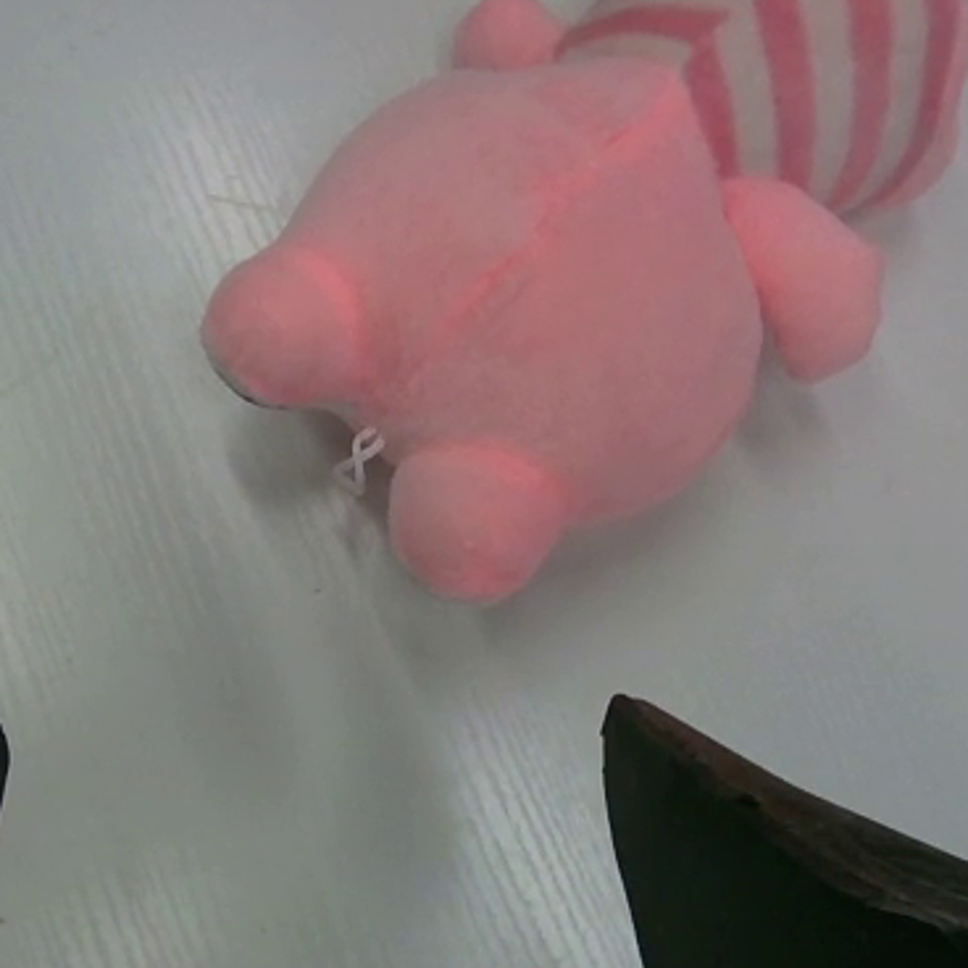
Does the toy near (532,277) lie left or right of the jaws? Right.
